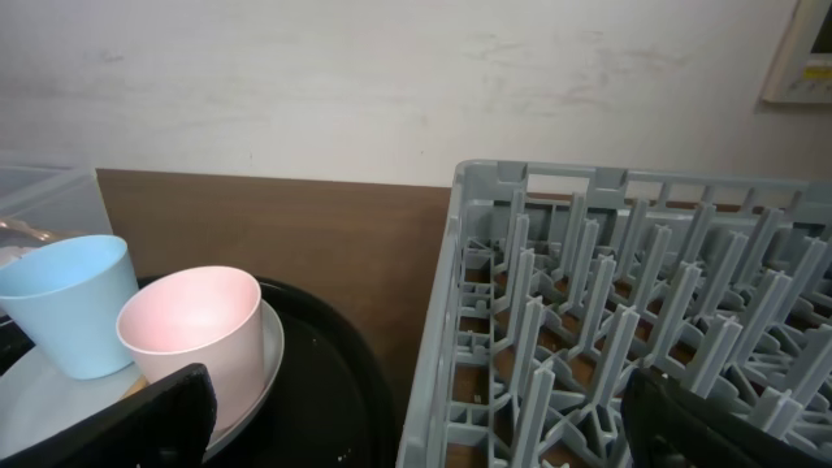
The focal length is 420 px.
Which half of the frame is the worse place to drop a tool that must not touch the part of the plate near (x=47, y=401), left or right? left
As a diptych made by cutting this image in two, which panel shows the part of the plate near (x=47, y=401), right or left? left
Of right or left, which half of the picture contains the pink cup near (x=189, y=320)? left
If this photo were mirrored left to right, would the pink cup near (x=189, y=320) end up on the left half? no
